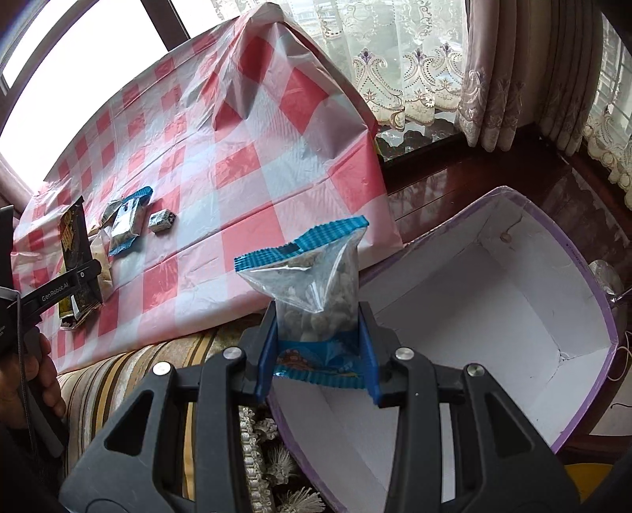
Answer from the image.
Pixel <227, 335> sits 18.0 cm from the camera.
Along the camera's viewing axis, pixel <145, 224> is 26.1 cm out.
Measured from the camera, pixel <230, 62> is 25.1 cm away.
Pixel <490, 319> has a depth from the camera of 23.8 cm.
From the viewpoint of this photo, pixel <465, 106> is 75.3 cm away.
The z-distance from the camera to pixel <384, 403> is 6.5 cm.
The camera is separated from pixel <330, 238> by 11.2 cm.
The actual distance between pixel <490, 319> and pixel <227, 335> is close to 29.4 cm.
